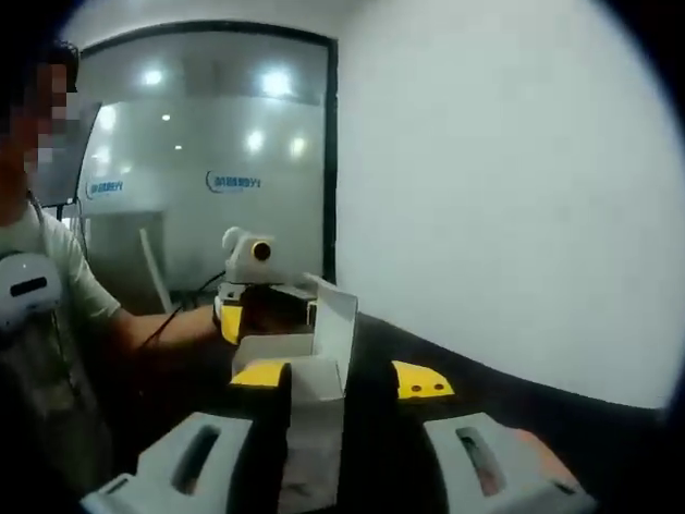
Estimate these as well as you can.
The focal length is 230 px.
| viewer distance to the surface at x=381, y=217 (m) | 0.752 |
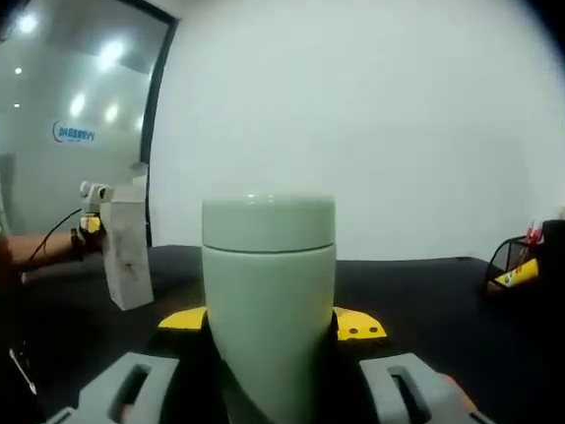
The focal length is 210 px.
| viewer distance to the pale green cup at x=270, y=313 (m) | 0.067 |
